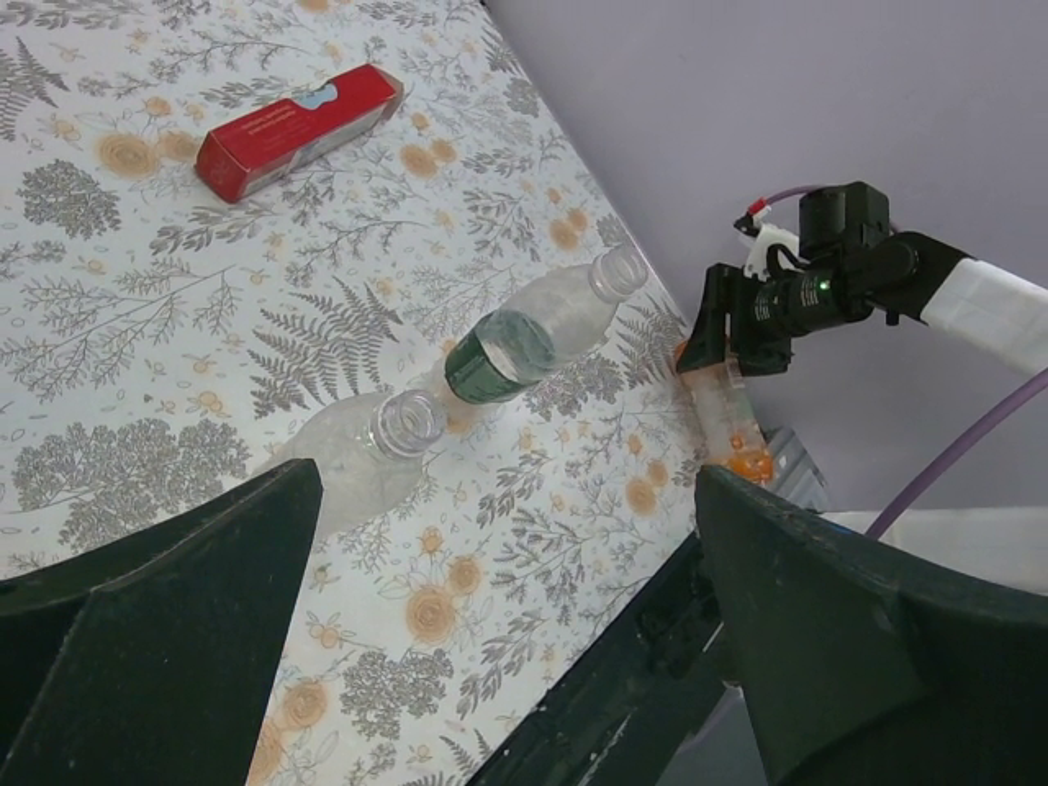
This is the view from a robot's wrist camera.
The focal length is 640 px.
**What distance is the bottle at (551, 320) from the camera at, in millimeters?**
Seen from the camera, the bottle at (551, 320) lies at a depth of 422 millimeters.

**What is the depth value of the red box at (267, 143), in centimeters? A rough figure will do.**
The z-distance from the camera to the red box at (267, 143) is 49 centimeters.

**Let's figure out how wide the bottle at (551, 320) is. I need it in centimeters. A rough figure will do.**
The physical width of the bottle at (551, 320) comes out to 6 centimeters.

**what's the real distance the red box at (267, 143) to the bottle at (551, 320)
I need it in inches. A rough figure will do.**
A string stretched from the red box at (267, 143) to the bottle at (551, 320) would measure 11 inches.

